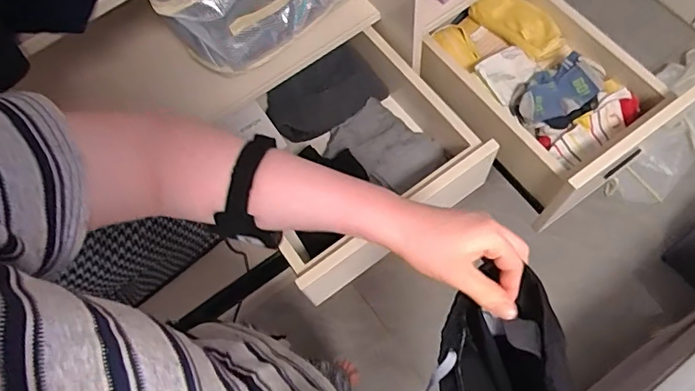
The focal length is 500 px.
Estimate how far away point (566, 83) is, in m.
0.86
